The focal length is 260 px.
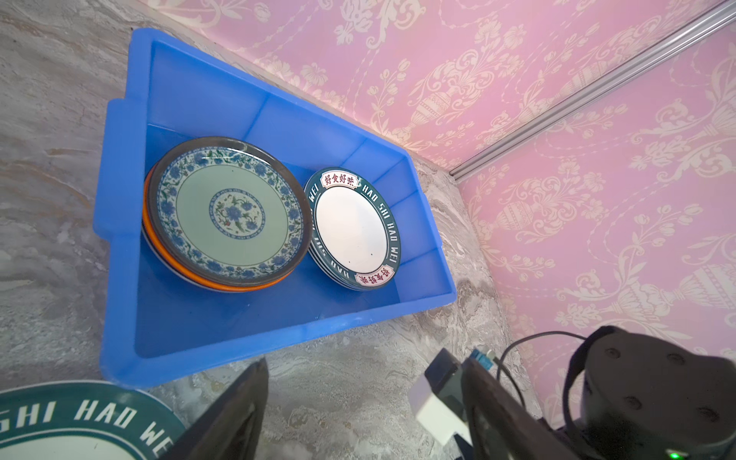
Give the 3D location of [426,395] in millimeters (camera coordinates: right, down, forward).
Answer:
(42, 110, 179)

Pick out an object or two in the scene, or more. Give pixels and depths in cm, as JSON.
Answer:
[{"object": "lettered white plate", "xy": [352, 227], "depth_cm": 39.3}, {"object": "teal patterned plate", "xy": [227, 211], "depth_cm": 25.7}, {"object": "orange plate", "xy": [239, 287], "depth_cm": 22.4}]

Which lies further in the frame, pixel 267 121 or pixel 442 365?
pixel 267 121

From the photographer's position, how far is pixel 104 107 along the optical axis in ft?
0.815

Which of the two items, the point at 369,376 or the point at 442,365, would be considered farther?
the point at 369,376

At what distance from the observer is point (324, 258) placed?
31.4 centimetres

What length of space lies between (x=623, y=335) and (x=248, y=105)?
0.362m

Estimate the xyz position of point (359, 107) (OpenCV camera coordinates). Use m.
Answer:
(-0.013, -0.243, 0.571)

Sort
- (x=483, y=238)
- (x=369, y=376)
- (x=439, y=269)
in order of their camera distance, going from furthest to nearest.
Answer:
(x=483, y=238) > (x=439, y=269) > (x=369, y=376)

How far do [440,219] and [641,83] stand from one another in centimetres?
55.9

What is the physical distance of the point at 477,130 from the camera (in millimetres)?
740

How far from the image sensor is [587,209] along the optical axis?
0.662 meters

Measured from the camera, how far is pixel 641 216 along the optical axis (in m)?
0.593

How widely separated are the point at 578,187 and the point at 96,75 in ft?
3.058

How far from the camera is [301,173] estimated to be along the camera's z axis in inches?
15.07

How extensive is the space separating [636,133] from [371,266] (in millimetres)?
731

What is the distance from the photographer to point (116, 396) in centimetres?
17.2

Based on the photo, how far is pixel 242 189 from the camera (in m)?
0.278
